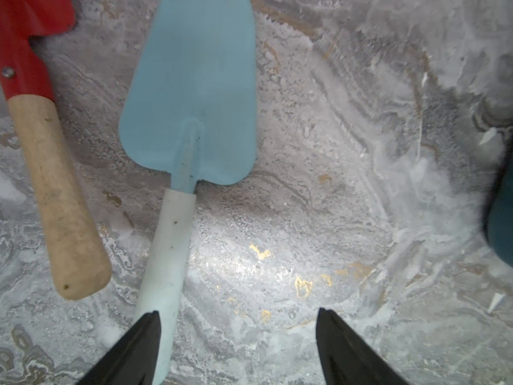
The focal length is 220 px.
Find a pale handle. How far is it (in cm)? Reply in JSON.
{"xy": [80, 266], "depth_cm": 9.5}
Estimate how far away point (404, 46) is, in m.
0.123
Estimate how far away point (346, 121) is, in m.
0.129
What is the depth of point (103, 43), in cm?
10.8
